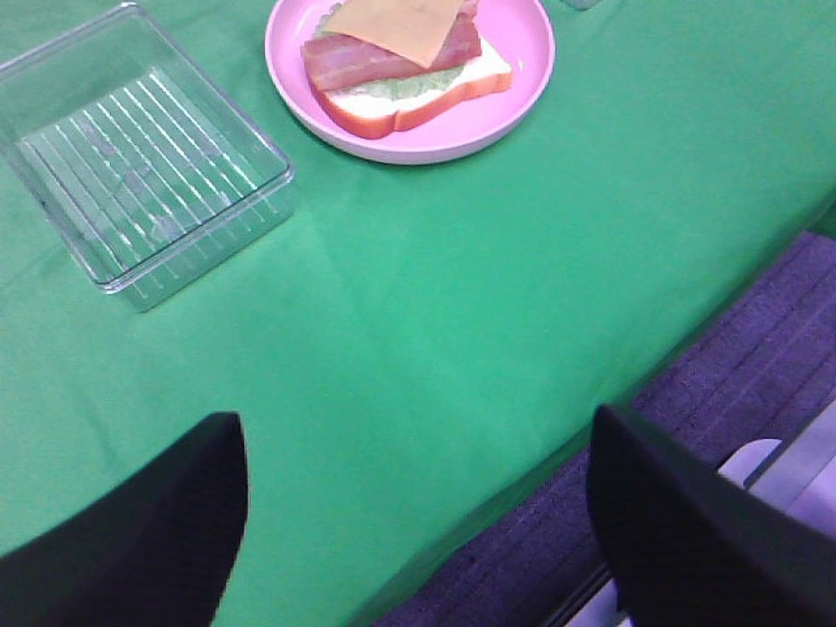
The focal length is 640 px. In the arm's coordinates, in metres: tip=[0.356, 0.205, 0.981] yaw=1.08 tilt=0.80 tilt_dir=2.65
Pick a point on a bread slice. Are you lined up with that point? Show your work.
Bread slice: at (370, 116)
Spot straight below the gripper: (400, 540)
Error right in the image ≈ -0.028 m
Error up in the image ≈ 0.274 m
Image right, in the arm's axes = (cos(yaw), sin(yaw)) = (cos(1.08), sin(1.08)) = (0.471, 0.882)
Image up, in the arm's axes = (-sin(yaw), cos(yaw)) = (-0.882, 0.471)
Move = error right × image right + error up × image up = -0.028 × (0.471, 0.882) + 0.274 × (-0.882, 0.471) = (-0.255, 0.104) m
Target = tip + move = (0.356, 0.205) + (-0.255, 0.104) = (0.101, 0.309) m
Length of the move = √((-0.255)² + 0.104²) = 0.275 m
Lined up (within 0.02 m)? 0.275 ≥ 0.02, so no
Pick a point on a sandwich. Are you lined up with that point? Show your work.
Sandwich: at (389, 64)
Spot straight below the gripper: (400, 540)
Error right in the image ≈ -0.015 m
Error up in the image ≈ 0.312 m
Image right, in the arm's axes = (cos(yaw), sin(yaw)) = (cos(1.08), sin(1.08)) = (0.471, 0.882)
Image up, in the arm's axes = (-sin(yaw), cos(yaw)) = (-0.882, 0.471)
Move = error right × image right + error up × image up = -0.015 × (0.471, 0.882) + 0.312 × (-0.882, 0.471) = (-0.282, 0.134) m
Target = tip + move = (0.356, 0.205) + (-0.282, 0.134) = (0.074, 0.339) m
Length of the move = √((-0.282)² + 0.134²) = 0.312 m
Lined up (within 0.02 m)? 0.312 ≥ 0.02, so no
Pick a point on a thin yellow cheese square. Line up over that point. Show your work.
Thin yellow cheese square: at (408, 26)
Spot straight below the gripper: (400, 540)
Error right in the image ≈ -0.003 m
Error up in the image ≈ 0.348 m
Image right, in the arm's axes = (cos(yaw), sin(yaw)) = (cos(1.08), sin(1.08)) = (0.471, 0.882)
Image up, in the arm's axes = (-sin(yaw), cos(yaw)) = (-0.882, 0.471)
Move = error right × image right + error up × image up = -0.003 × (0.471, 0.882) + 0.348 × (-0.882, 0.471) = (-0.308, 0.161) m
Target = tip + move = (0.356, 0.205) + (-0.308, 0.161) = (0.048, 0.366) m
Length of the move = √((-0.308)² + 0.161²) = 0.348 m
Lined up to begin with (within 0.02 m)? 0.348 ≥ 0.02, so no
